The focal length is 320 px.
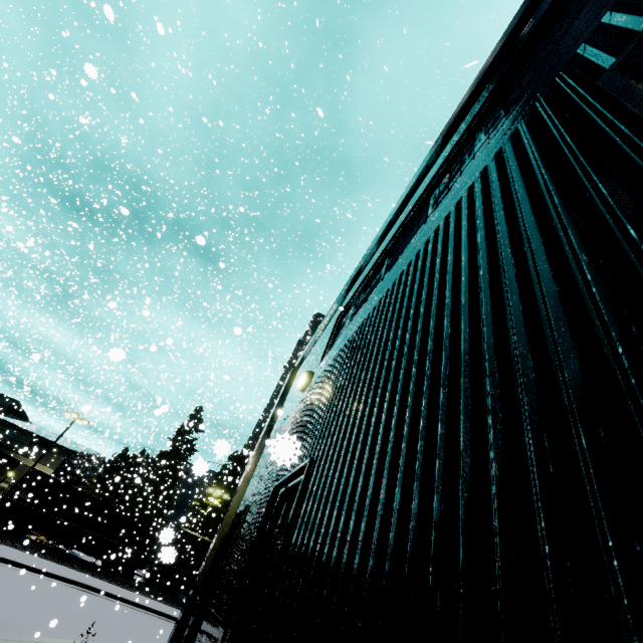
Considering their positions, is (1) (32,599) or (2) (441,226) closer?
(2) (441,226)

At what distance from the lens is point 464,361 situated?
1644 mm

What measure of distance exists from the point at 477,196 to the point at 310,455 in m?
3.07

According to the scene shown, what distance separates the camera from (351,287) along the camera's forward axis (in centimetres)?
754

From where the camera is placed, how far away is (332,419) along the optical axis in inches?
139

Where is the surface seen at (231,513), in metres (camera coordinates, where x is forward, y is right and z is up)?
(7.56, -2.12, -4.53)

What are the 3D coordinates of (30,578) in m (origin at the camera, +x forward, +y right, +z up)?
(15.05, -13.62, -12.02)

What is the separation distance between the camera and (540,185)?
178 cm

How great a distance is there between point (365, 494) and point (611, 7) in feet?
11.1

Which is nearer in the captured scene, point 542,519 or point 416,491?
point 542,519

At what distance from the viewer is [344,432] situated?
2926 mm

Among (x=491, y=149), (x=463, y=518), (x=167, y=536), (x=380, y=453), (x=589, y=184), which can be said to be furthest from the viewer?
(x=167, y=536)

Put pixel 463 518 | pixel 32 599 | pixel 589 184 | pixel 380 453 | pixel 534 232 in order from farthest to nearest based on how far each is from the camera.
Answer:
1. pixel 32 599
2. pixel 380 453
3. pixel 534 232
4. pixel 589 184
5. pixel 463 518

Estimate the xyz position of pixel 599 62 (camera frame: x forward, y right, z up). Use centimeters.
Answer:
(182, 157, 146)

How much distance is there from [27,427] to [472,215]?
165 ft

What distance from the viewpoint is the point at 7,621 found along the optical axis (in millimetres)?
8539

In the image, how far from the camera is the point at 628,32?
168 centimetres

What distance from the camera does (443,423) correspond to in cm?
156

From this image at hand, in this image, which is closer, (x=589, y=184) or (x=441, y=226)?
(x=589, y=184)

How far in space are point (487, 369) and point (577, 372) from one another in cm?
43

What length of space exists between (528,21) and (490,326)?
4.54 m

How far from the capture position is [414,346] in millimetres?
2355

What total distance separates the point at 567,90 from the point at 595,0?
967mm
